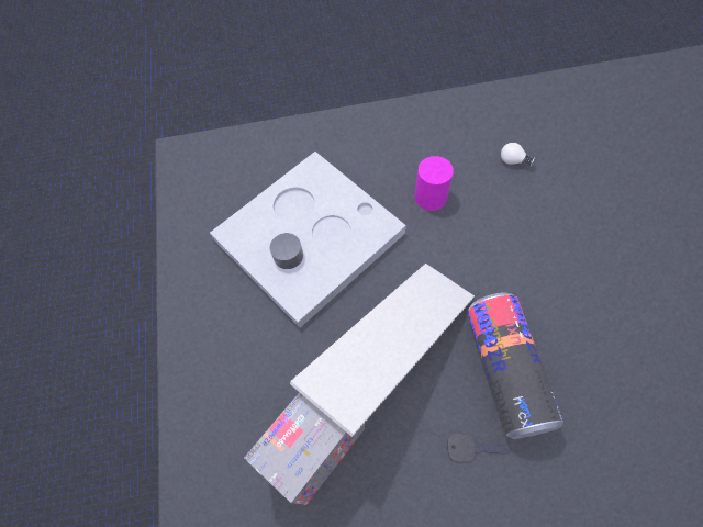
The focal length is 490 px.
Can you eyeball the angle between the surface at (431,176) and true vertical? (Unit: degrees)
89 degrees
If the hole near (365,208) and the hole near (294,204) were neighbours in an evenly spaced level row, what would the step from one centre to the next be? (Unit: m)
0.09 metres
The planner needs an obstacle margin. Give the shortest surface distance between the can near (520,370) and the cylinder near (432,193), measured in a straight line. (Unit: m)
0.14 metres
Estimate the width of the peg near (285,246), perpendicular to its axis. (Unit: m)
0.03 metres
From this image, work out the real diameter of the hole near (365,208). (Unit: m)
0.02 metres
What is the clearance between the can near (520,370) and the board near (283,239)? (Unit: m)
0.12 metres
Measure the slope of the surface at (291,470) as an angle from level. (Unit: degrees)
0 degrees
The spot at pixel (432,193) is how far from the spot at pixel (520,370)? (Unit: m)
0.22 metres
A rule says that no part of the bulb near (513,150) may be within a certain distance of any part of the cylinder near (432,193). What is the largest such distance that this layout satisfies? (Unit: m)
0.08 metres
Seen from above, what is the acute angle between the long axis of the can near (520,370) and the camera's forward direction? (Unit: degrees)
6 degrees
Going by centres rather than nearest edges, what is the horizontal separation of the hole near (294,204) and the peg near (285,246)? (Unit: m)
0.07 metres
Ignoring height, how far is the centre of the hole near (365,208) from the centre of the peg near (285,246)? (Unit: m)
0.11 metres
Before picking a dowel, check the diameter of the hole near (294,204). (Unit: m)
0.05 metres
